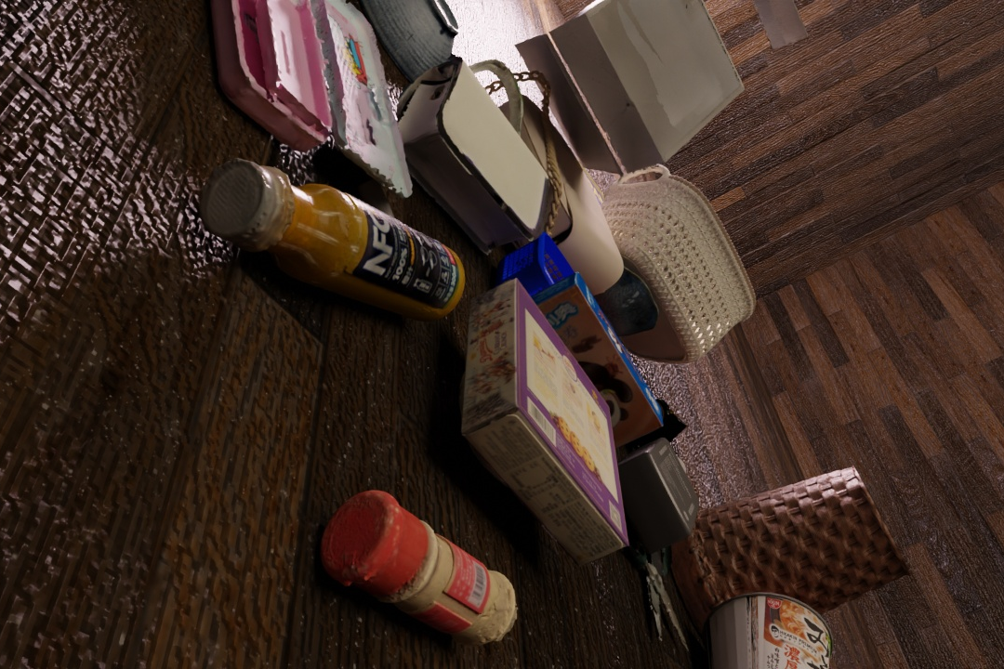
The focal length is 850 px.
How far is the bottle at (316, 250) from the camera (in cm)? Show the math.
Opposite edges: (201, 193), (464, 290)
True size ≈ 15.6 cm
Size in the image = √((464 − 201)² + (290 − 193)²) = 280 px
Distance = focal length × true size ÷ size in the image = 850 × 15.6 ÷ 280 = 47.4 cm
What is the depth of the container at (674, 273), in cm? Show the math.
Opposite edges: (661, 164), (661, 361)
True size ≈ 25.6 cm
Size in the image = 361 − 164 = 197 px
Distance = focal length × true size ÷ size in the image = 850 × 25.6 ÷ 197 = 110.5 cm
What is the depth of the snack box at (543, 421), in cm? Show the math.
Opposite edges: (467, 326), (627, 544)
True size ≈ 18.5 cm
Size in the image = √((627 − 467)² + (544 − 326)²) = 270 px
Distance = focal length × true size ÷ size in the image = 850 × 18.5 ÷ 270 = 58.2 cm
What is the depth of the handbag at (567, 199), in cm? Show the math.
Opposite edges: (507, 69), (601, 293)
True size ≈ 26.8 cm
Size in the image = √((601 − 507)² + (293 − 69)²) = 243 px
Distance = focal length × true size ÷ size in the image = 850 × 26.8 ÷ 243 = 93.7 cm
